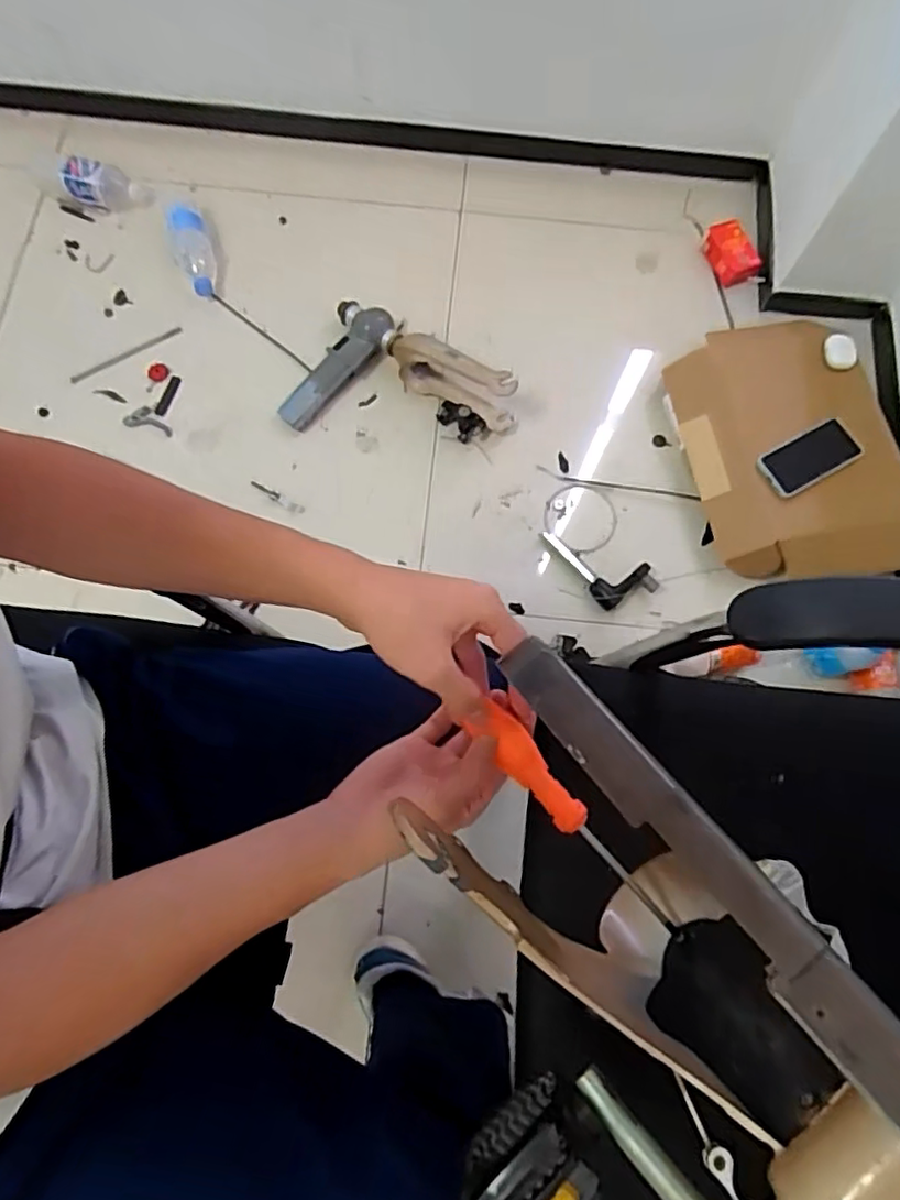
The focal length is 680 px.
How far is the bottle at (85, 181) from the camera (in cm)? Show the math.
Edges: (31, 167), (150, 203)
Actual size ≈ 23.0 cm
Apparent size = √((150 - 31)² + (203 - 167)²) = 124 px
Distance = focal length × actual size / apparent size = 680 × 23.0 / 124 = 126.1 cm
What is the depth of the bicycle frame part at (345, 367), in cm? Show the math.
Edges: (376, 307), (302, 432)
Actual size ≈ 25.2 cm
Apparent size = √((376 - 302)² + (432 - 307)²) = 145 px
Distance = focal length × actual size / apparent size = 680 × 25.2 / 145 = 118.2 cm
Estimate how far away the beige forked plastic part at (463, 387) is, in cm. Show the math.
Edges: (388, 352), (513, 416)
Actual size ≈ 23.7 cm
Apparent size = √((513 - 388)² + (416 - 352)²) = 140 px
Distance = focal length × actual size / apparent size = 680 × 23.7 / 140 = 115.1 cm
